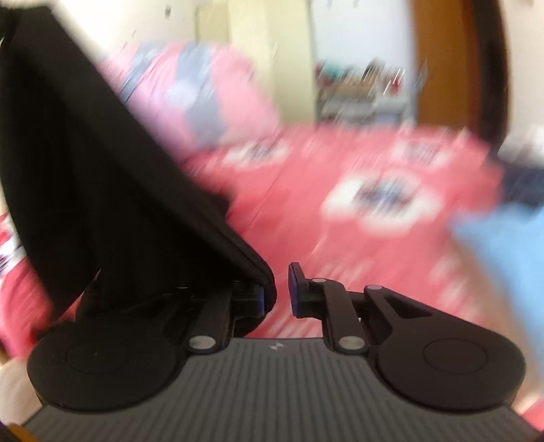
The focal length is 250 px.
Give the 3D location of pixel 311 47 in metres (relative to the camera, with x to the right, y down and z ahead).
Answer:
(0.307, -1.438, 1.899)

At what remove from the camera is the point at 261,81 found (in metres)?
2.072

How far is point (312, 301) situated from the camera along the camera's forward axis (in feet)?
0.298

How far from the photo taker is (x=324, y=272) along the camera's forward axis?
0.340m

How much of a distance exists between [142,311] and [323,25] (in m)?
2.807

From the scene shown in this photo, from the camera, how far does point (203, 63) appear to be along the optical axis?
86.0 cm

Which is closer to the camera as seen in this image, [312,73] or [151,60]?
[151,60]

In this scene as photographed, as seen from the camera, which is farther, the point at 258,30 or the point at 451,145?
the point at 258,30

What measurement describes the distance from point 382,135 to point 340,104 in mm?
1091

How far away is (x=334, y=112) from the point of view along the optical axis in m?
2.103

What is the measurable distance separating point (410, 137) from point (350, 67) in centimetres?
154.7

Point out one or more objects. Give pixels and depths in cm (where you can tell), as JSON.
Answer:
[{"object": "black garment", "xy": [101, 169]}, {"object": "red patterned bedsheet", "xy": [306, 190], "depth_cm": 60.8}]

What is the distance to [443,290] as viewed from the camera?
0.260 m

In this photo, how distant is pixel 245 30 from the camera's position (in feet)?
6.137

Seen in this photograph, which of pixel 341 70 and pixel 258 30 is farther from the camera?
pixel 341 70

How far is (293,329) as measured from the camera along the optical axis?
0.253m

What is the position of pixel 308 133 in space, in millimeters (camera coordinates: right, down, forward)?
(165, -404, 1288)

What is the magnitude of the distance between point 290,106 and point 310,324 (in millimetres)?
2148
